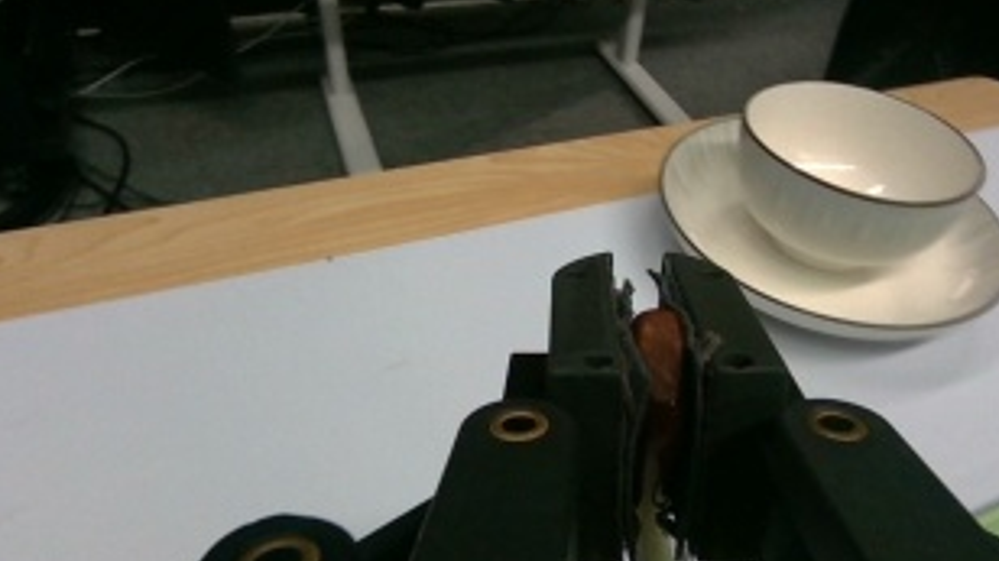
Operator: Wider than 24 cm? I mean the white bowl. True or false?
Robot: false
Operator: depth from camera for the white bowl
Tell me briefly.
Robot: The white bowl has a depth from the camera of 38.0 cm.
